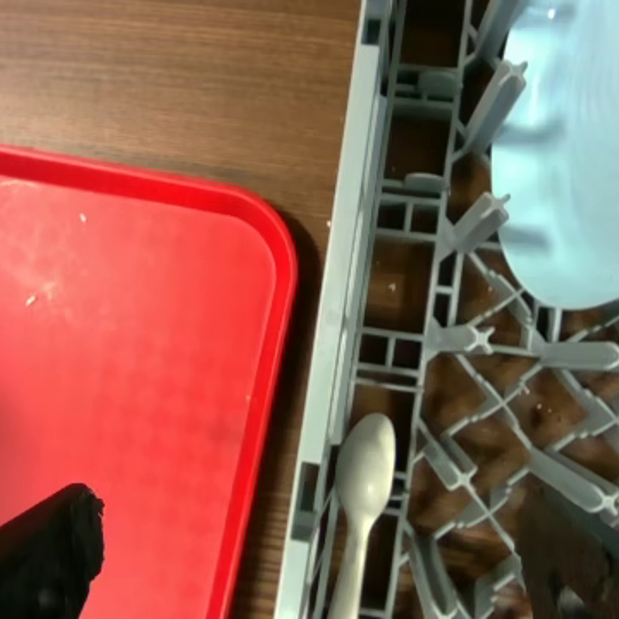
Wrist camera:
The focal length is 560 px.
Approach-axis distance from fingertips to the white spoon at (365, 465), please. (Unit: cm)
Answer:
14.2 centimeters.
State whether the white spoon at (365, 465) appears left or right of the gripper.
Answer:
Right.
